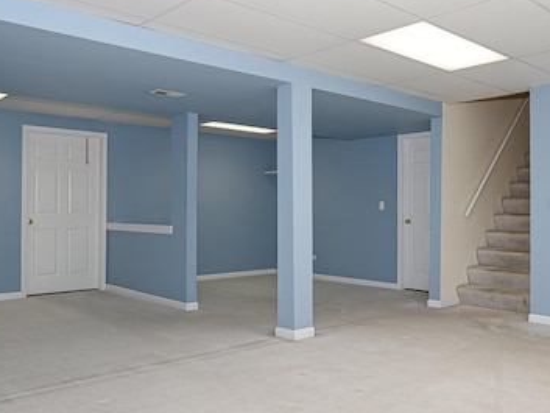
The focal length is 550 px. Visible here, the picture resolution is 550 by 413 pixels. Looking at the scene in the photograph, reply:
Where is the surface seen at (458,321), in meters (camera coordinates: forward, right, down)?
(5.23, 1.83, 1.15)

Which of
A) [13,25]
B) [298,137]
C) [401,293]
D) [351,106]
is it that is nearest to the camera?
[13,25]

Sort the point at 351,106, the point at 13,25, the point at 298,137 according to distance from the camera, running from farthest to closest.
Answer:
the point at 351,106, the point at 298,137, the point at 13,25

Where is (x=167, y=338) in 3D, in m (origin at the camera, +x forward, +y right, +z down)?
(4.83, -0.93, 1.16)

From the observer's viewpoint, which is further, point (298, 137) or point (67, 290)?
point (67, 290)

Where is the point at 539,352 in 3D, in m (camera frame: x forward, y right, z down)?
(4.02, 2.06, 1.14)

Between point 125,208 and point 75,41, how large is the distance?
193 inches

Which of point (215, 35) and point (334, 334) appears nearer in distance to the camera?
point (215, 35)

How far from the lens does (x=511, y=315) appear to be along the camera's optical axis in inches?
216

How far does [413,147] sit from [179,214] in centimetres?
343

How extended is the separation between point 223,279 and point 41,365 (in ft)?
16.0

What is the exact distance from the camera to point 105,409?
10.2 feet

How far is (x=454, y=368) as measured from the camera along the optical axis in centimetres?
366

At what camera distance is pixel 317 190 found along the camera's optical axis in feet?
29.8

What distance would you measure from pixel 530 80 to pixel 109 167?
5.79 m

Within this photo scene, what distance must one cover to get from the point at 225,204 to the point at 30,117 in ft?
10.2

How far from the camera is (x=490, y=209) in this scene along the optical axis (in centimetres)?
692

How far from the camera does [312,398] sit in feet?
10.4

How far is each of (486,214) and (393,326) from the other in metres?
2.60

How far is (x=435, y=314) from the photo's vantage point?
5.70 metres

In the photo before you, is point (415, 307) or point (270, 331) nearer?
point (270, 331)

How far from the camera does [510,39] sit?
3.82 metres

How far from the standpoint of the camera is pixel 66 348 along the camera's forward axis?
459 centimetres
